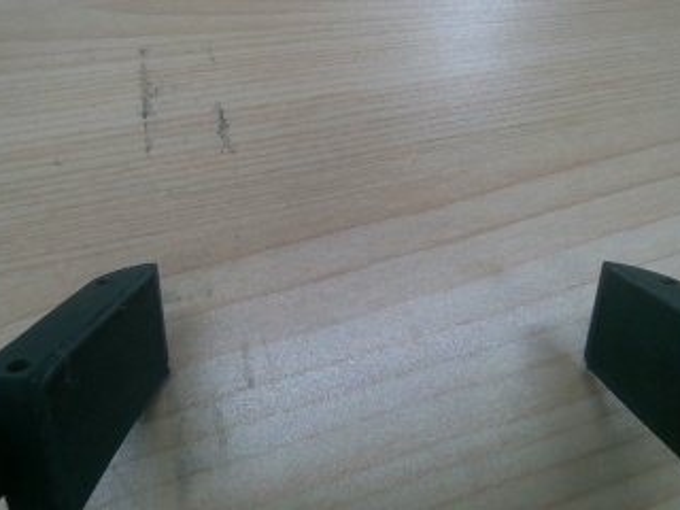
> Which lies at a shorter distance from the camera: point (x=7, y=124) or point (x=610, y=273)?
point (x=610, y=273)
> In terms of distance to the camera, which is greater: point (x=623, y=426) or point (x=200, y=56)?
point (x=200, y=56)
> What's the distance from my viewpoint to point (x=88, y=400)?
roughly 6.2 cm
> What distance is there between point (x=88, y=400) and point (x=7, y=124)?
roughly 10.4 cm
